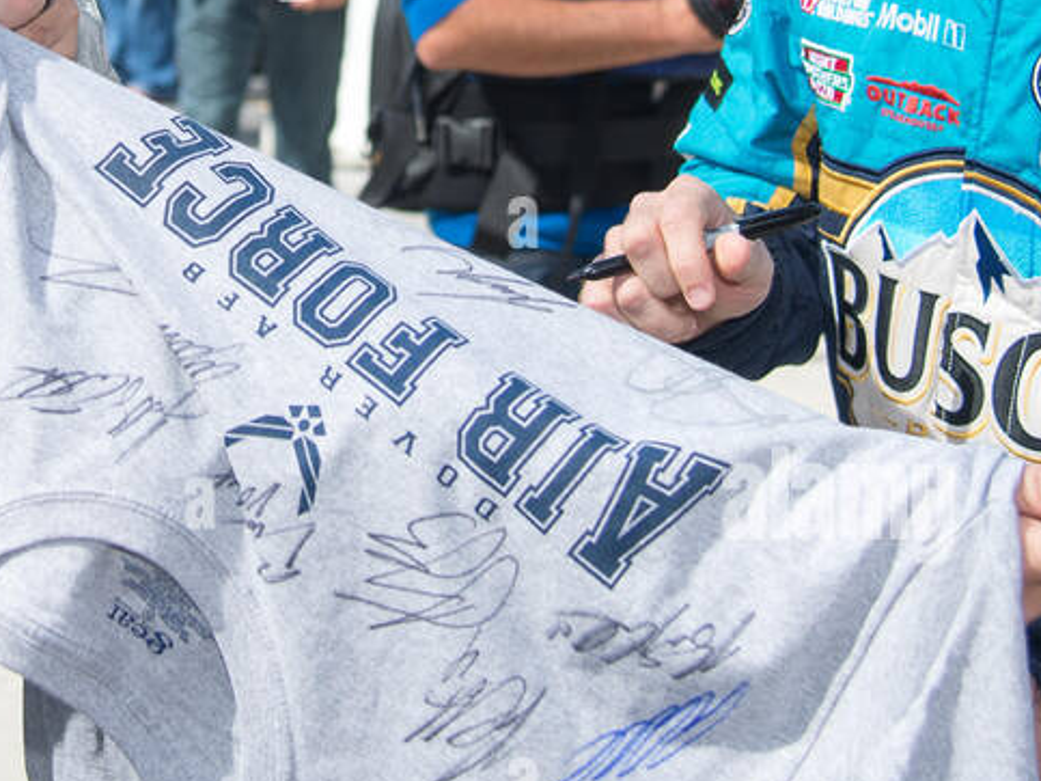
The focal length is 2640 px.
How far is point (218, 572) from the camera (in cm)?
107.1
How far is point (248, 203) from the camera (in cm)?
114.7
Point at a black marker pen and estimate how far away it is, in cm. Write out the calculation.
Position in the image: (738, 225)
Edges: (565, 279), (822, 206)
Size in the image = √((822 - 565)² + (279 - 206)²) = 267 px
Physical size ≈ 14.9 cm
Distance from the camera = focal length · physical size / size in the image = 2640 · 14.9 / 267 = 147.3 cm
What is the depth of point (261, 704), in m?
1.07
